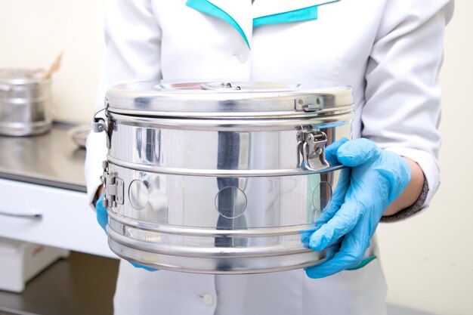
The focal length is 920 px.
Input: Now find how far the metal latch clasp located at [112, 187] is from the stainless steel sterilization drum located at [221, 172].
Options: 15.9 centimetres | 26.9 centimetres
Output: 15.9 centimetres
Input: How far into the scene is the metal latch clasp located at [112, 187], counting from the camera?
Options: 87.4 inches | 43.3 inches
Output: 43.3 inches
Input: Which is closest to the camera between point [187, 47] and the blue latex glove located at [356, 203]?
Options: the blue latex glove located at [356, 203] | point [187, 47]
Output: the blue latex glove located at [356, 203]
